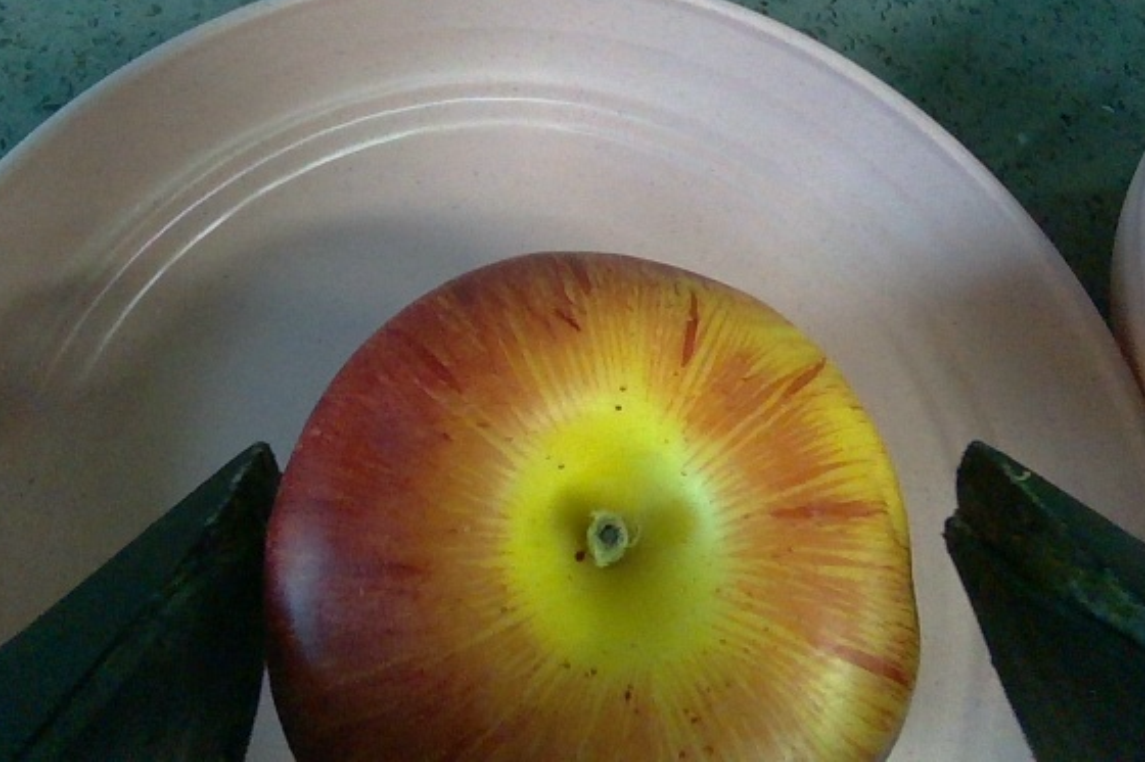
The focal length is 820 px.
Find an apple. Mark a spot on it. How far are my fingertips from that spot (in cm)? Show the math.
Where the fingertips would meet: pixel (602, 455), depth ≈ 10.2 cm
Apple: pixel (587, 521), depth ≈ 7.5 cm
Ahead = object depth − fingertip depth = 7.5 − 10.2 = -2.7 cm
Right of the fingertips ≈ -0.4 cm
Down from the fingertips ≈ 0.1 cm
Total distance = √(ahead² + right² + down²) = √((-2.7)² + (-0.4)² + 0.1²) = 2.7 cm
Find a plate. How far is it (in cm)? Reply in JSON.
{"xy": [144, 301], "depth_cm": 13.7}
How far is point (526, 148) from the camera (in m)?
0.155
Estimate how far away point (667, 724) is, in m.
0.069
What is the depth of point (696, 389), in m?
0.080
